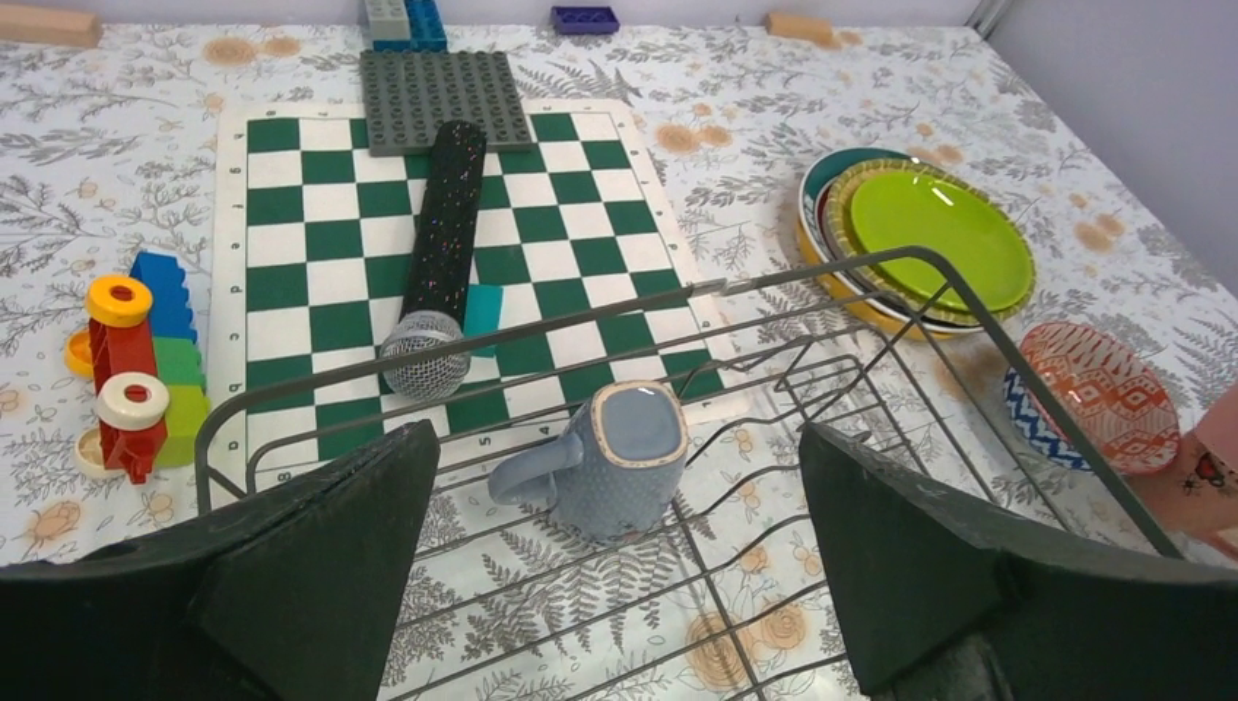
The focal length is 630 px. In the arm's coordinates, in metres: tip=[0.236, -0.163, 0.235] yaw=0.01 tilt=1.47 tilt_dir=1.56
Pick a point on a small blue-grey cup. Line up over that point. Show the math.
Small blue-grey cup: pixel (603, 473)
Where the gripper would land: (533, 625)
Gap right in the picture: about 0.019 m
Gap up in the picture: about 0.044 m
Picture right, in the arm's axes = (cos(yaw), sin(yaw)) = (cos(0.01), sin(0.01)) = (1.000, 0.010)
Picture up, in the arm's axes = (-sin(yaw), cos(yaw)) = (-0.010, 1.000)
Move = gap right * picture right + gap up * picture up = 0.019 * (1.000, 0.010) + 0.044 * (-0.010, 1.000) = (0.019, 0.044) m
New position = tip + move = (0.236, -0.163) + (0.019, 0.044) = (0.255, -0.119) m
Distance to move = sqrt(0.019^2 + 0.044^2) = 0.048 m
Lined up before the move (within 0.02 m)? 0.048 >= 0.02, so no
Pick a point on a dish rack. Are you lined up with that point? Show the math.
Dish rack: pixel (827, 368)
Where the gripper would land: (533, 625)
Gap right in the picture: about 0.201 m
Gap up in the picture: about 0.185 m
Picture right, in the arm's axes = (cos(yaw), sin(yaw)) = (cos(0.01), sin(0.01)) = (1.000, 0.010)
Picture up, in the arm's axes = (-sin(yaw), cos(yaw)) = (-0.010, 1.000)
Move = gap right * picture right + gap up * picture up = 0.201 * (1.000, 0.010) + 0.185 * (-0.010, 1.000) = (0.199, 0.187) m
New position = tip + move = (0.236, -0.163) + (0.199, 0.187) = (0.435, 0.024) m
Distance to move = sqrt(0.199^2 + 0.187^2) = 0.273 m
Lined up (within 0.02 m)? 0.273 >= 0.02, so no
